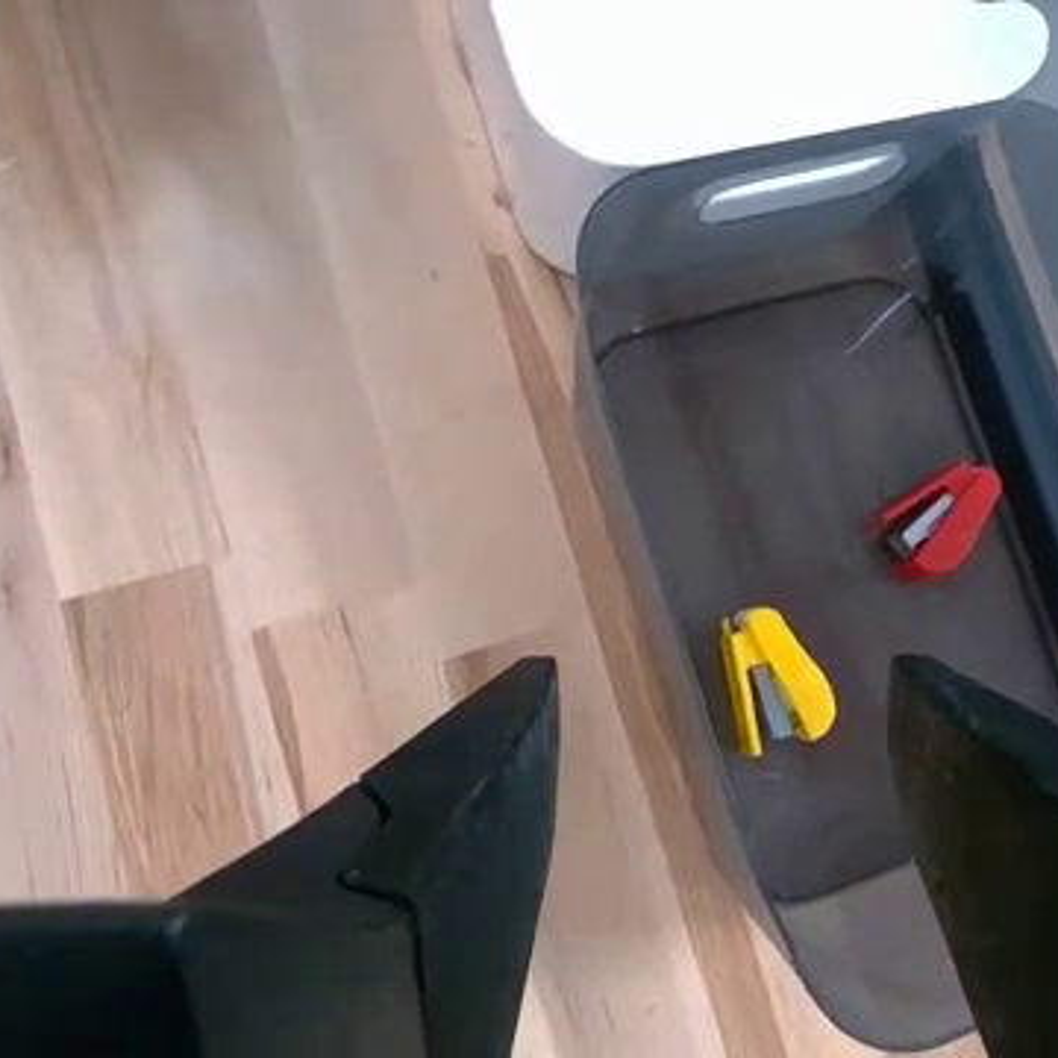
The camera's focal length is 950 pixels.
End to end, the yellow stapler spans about four centimetres.
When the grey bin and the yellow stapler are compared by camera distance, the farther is the grey bin.
